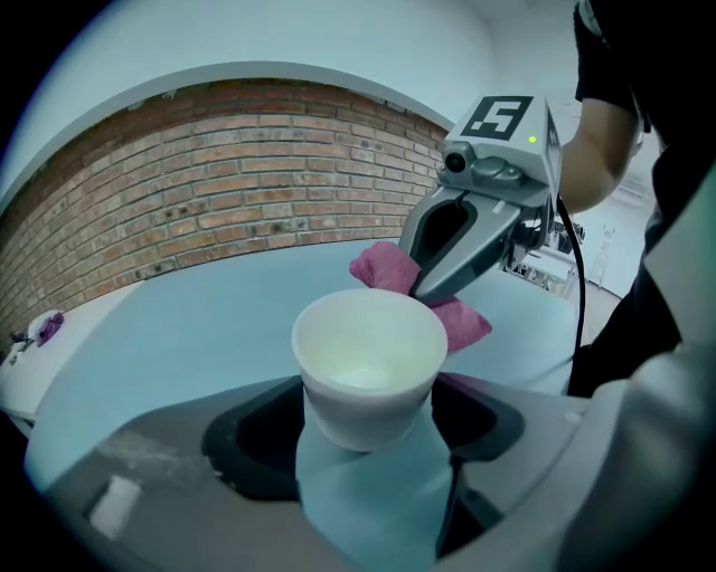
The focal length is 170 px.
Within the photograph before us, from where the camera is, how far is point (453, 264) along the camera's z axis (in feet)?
0.32

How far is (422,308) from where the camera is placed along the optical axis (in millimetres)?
107

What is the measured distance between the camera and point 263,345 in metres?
0.19

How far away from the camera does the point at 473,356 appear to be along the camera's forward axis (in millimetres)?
172

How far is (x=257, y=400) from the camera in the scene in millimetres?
66

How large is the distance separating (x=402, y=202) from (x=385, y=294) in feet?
2.73

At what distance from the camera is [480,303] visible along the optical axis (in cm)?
28.2

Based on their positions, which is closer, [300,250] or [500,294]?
[500,294]

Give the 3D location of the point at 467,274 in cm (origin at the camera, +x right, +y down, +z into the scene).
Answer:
(7.1, -1.1, 10.1)

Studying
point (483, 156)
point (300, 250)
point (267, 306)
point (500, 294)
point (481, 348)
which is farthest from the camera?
point (300, 250)

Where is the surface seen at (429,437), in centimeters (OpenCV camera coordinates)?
(5.3, 11.4, 10.0)

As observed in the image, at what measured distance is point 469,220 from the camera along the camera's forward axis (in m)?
0.10

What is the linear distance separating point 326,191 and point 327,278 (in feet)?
1.44

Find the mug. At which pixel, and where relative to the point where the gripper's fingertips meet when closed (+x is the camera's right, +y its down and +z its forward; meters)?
(366, 369), offset (-0.004, 0.004, 0.005)

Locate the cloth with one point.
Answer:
(464,323)

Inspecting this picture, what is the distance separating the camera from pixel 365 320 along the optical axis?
4.51 inches

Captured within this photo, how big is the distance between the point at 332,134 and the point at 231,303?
2.254ft

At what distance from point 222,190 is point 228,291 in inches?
15.92

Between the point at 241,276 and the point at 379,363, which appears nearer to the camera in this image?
the point at 379,363
